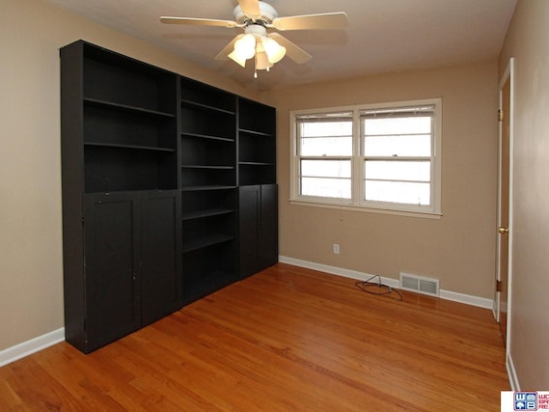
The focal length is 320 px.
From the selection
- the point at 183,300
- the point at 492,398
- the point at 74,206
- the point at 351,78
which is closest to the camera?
the point at 492,398

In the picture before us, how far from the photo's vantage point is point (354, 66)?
348cm

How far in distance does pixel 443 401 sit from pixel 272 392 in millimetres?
1010

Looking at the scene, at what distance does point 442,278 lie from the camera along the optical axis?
11.5ft

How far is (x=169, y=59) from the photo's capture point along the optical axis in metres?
3.28

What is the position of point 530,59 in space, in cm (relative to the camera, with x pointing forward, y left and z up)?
(175, -139, 80)

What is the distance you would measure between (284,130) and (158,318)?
9.51 feet

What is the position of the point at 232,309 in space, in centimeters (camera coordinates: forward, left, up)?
(312, 42, -101)

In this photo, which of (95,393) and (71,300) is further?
(71,300)

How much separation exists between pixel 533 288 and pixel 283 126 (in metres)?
3.46

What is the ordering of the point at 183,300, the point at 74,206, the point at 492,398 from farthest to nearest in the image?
the point at 183,300 > the point at 74,206 > the point at 492,398

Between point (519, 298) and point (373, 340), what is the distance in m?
1.06

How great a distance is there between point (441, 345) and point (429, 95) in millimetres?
2491

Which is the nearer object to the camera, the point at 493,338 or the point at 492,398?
the point at 492,398

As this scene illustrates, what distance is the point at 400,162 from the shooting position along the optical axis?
3.68m

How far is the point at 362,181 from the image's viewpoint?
3.96 metres

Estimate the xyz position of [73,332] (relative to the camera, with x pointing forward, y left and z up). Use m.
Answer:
(2.42, 1.53, -0.96)

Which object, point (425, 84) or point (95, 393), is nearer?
point (95, 393)

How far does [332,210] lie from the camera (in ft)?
13.7

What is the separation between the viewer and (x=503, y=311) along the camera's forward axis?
8.66 feet

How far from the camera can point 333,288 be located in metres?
3.69

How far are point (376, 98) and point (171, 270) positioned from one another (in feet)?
9.69

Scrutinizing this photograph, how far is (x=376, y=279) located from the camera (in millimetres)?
3883
